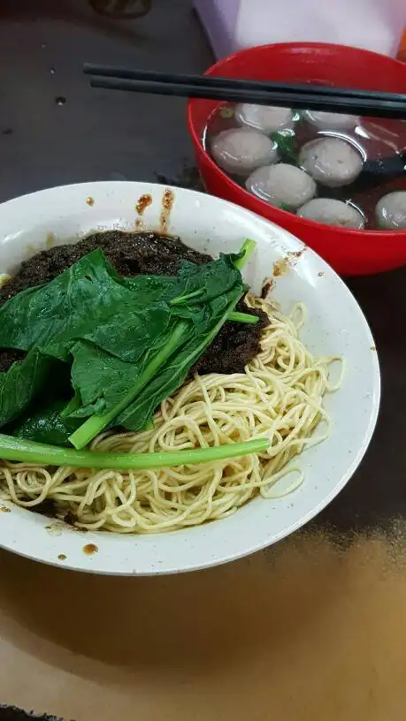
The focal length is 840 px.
Please determine how far apart the green leafy vegetable at column 172, row 373 and the vegetable stem at column 138, row 385 are. Measure in centimeters.
2.5 cm

